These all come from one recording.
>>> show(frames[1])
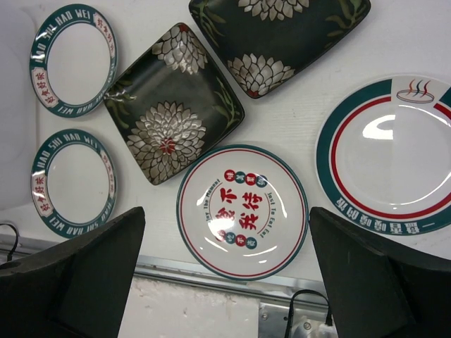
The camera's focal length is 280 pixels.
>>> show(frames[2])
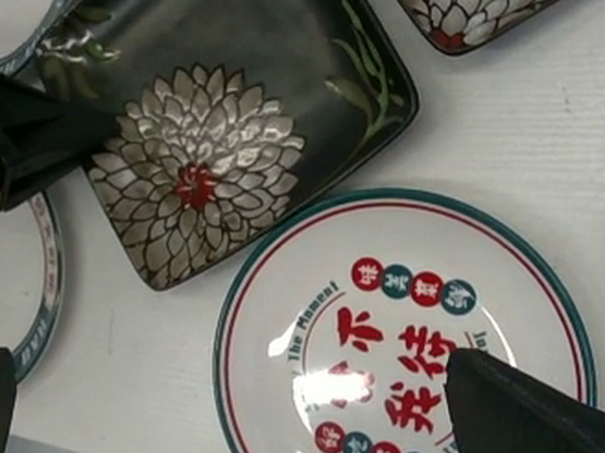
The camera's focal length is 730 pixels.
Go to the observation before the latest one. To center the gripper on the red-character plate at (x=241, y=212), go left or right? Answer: right
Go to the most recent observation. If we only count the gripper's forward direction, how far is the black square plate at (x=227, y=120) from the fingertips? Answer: 25.2 centimetres
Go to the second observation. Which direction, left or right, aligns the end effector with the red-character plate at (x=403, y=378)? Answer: right
